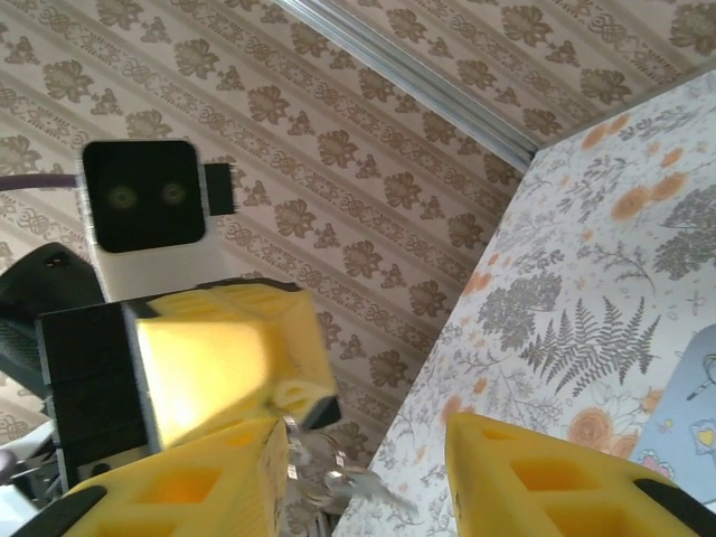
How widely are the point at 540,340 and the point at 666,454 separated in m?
0.257

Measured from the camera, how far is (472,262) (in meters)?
0.796

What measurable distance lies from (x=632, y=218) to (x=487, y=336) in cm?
21.6

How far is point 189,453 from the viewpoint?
0.074 meters

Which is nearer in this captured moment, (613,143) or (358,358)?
(613,143)

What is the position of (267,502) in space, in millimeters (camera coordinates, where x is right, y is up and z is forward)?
(-17, -42, 78)

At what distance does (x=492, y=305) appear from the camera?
1.921 feet

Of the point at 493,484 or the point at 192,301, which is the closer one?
the point at 493,484

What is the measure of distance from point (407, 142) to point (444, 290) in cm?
27.1

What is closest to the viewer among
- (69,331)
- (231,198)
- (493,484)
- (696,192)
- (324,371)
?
(493,484)

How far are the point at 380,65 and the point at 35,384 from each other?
2.299ft

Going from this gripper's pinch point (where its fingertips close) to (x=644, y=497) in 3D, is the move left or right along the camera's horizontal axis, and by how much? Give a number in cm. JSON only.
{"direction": "right", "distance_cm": 3.8}

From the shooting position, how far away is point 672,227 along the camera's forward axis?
370mm

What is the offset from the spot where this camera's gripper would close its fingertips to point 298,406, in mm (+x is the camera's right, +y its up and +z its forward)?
(-18, -2, 26)

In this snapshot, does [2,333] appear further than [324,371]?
Yes

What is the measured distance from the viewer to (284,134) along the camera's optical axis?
0.736 meters

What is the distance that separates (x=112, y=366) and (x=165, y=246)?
0.048m

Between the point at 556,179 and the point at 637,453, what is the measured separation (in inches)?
18.77

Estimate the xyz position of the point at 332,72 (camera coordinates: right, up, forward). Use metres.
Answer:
(-0.049, 0.339, 0.752)

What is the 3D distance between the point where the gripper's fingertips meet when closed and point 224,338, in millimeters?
40

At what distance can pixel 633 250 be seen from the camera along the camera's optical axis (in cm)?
39.9

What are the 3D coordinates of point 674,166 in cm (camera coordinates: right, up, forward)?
(29.7, 9.7, 41.0)

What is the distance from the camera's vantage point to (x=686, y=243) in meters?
0.348

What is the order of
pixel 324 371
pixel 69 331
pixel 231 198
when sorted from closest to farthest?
pixel 324 371 < pixel 69 331 < pixel 231 198

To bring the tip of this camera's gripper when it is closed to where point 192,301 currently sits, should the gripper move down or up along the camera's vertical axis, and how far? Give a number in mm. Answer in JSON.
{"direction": "up", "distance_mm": 25}

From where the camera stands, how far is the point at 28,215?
0.657 metres

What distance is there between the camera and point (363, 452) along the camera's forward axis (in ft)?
2.463
